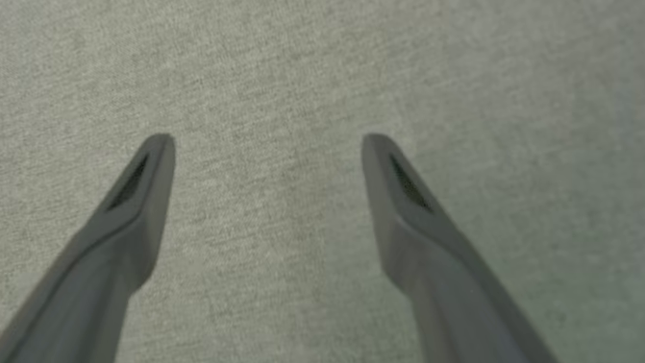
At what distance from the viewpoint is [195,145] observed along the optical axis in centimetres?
16.8

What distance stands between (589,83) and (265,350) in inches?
5.13

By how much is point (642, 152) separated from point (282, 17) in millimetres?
119

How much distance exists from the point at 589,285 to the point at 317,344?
0.263 ft

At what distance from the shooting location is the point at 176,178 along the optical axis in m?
0.168

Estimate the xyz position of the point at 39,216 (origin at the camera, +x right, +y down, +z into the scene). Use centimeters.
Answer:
(-11.3, 1.5, 17.8)

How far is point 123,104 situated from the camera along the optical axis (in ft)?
0.575

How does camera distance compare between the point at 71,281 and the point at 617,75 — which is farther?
the point at 617,75

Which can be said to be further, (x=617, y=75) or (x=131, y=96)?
(x=131, y=96)

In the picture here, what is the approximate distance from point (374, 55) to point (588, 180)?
74 mm

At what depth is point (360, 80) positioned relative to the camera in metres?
0.159

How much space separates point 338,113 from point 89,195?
0.330 ft

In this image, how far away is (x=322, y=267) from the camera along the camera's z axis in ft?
0.517

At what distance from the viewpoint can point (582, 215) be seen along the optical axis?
5.70 inches

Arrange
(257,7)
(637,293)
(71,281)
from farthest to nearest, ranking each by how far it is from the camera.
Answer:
1. (257,7)
2. (637,293)
3. (71,281)

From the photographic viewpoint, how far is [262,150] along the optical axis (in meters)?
0.163

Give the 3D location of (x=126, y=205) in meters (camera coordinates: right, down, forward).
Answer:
(-0.036, 0.005, 0.083)

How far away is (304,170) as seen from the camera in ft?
0.526

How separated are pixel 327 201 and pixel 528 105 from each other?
0.069 m

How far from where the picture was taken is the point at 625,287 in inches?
5.55

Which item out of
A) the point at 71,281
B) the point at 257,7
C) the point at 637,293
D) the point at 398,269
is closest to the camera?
the point at 71,281

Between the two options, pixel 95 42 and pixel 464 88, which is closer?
pixel 464 88

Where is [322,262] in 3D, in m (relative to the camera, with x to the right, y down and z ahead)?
(0.000, 0.026, 0.158)
